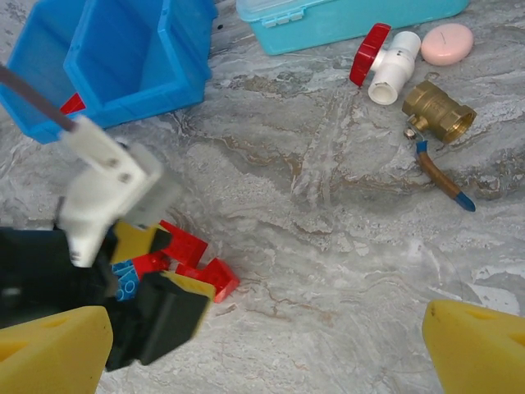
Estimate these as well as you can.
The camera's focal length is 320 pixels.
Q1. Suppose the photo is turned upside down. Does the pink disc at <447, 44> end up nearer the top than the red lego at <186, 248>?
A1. no

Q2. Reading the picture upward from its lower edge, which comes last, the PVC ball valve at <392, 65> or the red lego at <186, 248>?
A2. the PVC ball valve

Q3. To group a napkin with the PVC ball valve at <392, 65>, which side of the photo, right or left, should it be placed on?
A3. right

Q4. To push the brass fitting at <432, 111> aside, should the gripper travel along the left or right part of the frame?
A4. right

